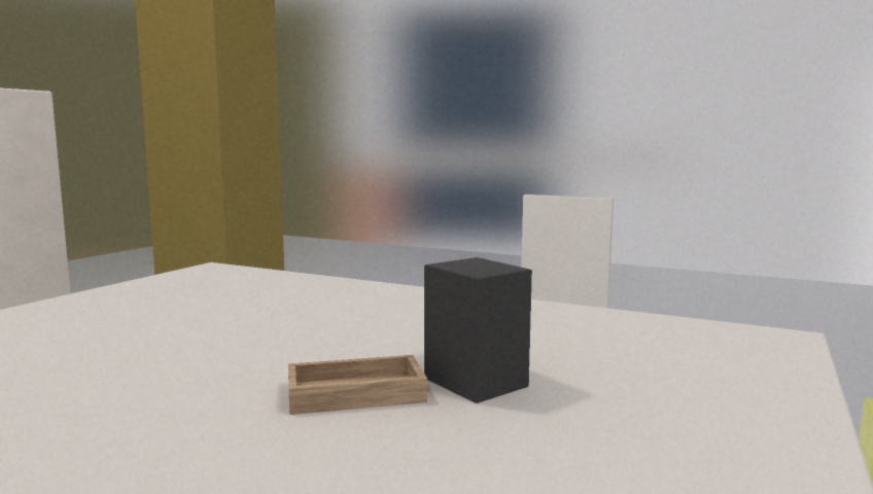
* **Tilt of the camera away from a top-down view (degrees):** 80
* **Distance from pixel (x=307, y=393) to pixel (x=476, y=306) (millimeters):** 129
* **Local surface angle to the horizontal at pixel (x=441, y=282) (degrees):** 90
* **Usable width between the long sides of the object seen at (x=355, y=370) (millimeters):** 41
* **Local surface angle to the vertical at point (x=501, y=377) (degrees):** 0
